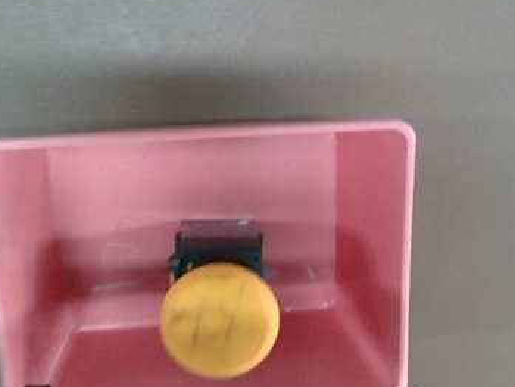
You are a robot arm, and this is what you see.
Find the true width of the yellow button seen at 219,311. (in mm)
approximately 38 millimeters

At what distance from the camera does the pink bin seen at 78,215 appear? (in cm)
approximately 24.9 centimeters

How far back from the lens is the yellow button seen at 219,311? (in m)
approximately 0.184 meters

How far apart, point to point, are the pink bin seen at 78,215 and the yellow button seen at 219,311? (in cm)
approximately 9.8 centimeters

